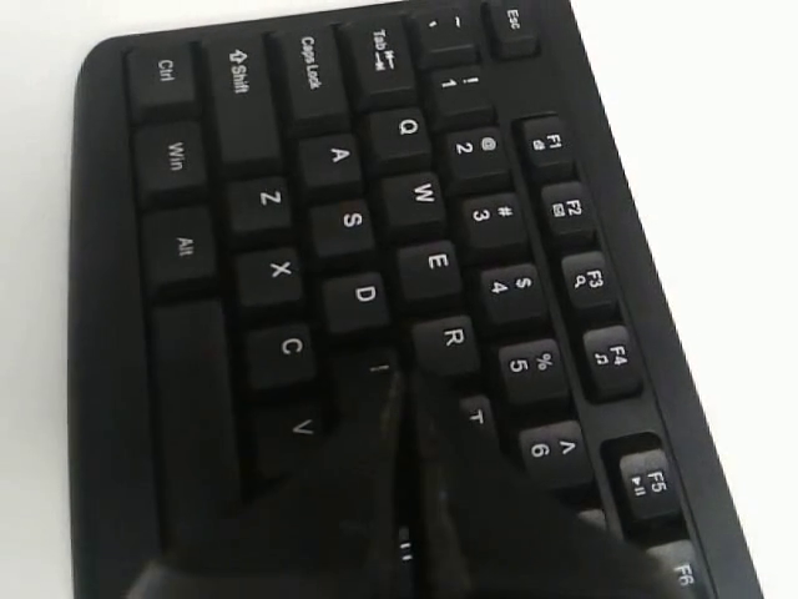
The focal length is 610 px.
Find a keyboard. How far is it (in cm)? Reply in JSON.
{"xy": [287, 225], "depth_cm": 14.9}
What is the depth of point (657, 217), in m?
0.17
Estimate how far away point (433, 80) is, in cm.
16.4
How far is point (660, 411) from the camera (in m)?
0.14
